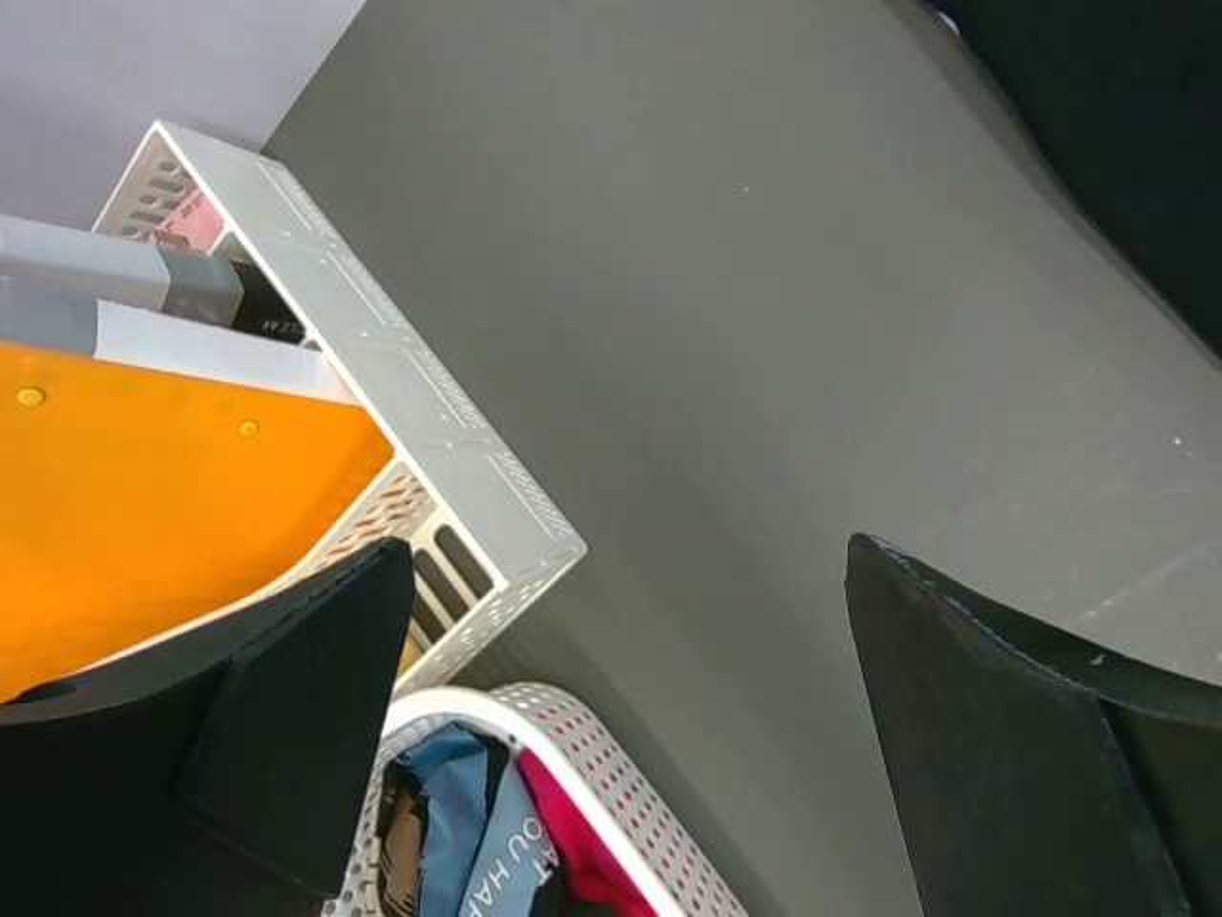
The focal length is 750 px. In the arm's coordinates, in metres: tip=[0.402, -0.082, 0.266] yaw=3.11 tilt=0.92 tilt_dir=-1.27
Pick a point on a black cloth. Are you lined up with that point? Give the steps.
Black cloth: at (1114, 81)
Where the gripper would land if lowered vertically: (823, 491)
Error right in the picture ≈ 0.121 m
Error up in the picture ≈ 0.173 m
Picture right, in the arm's axes = (cos(yaw), sin(yaw)) = (cos(3.11), sin(3.11)) = (-1.000, 0.032)
Picture up, in the arm's axes = (-sin(yaw), cos(yaw)) = (-0.032, -1.000)
Move = error right · picture right + error up · picture up = 0.121 · (-1.000, 0.032) + 0.173 · (-0.032, -1.000) = (-0.127, -0.169) m
New position = tip + move = (0.402, -0.082) + (-0.127, -0.169) = (0.275, -0.251) m
Distance to move = √((-0.127)² + (-0.169)²) = 0.211 m
Lined up (within 0.02 m)? 0.211 ≥ 0.02, so no
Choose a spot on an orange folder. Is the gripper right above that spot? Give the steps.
Orange folder: at (163, 495)
Where the gripper would land if lowered vertically: (823, 491)
Error right in the picture ≈ -0.276 m
Error up in the picture ≈ 0.000 m
Picture right, in the arm's axes = (cos(yaw), sin(yaw)) = (cos(3.11), sin(3.11)) = (-1.000, 0.032)
Picture up, in the arm's axes = (-sin(yaw), cos(yaw)) = (-0.032, -1.000)
Move = error right · picture right + error up · picture up = -0.276 · (-1.000, 0.032) + 0.000 · (-0.032, -1.000) = (0.276, -0.009) m
New position = tip + move = (0.402, -0.082) + (0.276, -0.009) = (0.678, -0.091) m
Distance to move = √(0.276² + (-0.009)²) = 0.276 m
Lined up (within 0.02 m)? 0.276 ≥ 0.02, so no
